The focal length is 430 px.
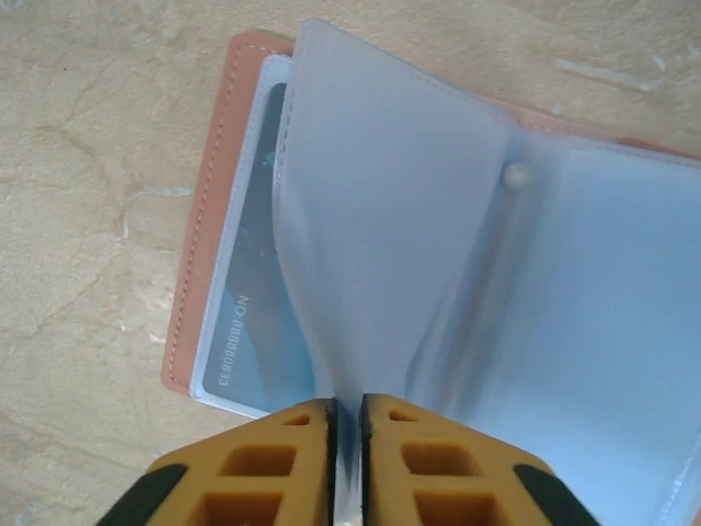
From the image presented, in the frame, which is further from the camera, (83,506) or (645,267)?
(83,506)

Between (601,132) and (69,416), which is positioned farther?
(69,416)

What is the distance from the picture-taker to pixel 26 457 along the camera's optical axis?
0.15 metres

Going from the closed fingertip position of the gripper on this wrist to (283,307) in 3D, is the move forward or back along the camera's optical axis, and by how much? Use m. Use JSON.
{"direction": "forward", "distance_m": 0.032}

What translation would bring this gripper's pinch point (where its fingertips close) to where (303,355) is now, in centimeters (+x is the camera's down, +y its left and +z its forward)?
(-0.6, 1.4, 3.4)

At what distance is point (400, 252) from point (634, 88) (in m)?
0.07

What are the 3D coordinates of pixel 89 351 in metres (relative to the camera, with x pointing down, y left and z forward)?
(0.029, 0.082, 0.136)

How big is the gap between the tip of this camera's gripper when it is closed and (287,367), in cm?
4.0

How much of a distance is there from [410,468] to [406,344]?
51 millimetres

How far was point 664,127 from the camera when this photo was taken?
0.11 metres

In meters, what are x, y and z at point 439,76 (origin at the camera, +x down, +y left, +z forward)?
(-0.048, -0.024, 0.111)

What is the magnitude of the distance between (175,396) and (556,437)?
0.11m

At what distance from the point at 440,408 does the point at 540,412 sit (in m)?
0.03

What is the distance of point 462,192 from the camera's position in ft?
0.37

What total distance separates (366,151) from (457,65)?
0.03 metres

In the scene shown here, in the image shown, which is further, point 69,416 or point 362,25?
point 69,416

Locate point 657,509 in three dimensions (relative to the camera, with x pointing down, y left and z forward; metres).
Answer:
(0.069, -0.086, 0.119)

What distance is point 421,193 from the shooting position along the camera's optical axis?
0.371 ft

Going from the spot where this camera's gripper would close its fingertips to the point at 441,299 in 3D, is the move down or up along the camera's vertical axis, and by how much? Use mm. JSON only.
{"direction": "up", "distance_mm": 23}

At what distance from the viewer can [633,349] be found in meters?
0.11

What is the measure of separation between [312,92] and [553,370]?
3.88 inches

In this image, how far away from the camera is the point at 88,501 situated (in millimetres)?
146

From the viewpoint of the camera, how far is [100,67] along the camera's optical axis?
121 millimetres

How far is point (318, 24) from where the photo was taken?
0.11m

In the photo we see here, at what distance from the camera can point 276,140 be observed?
0.385 ft
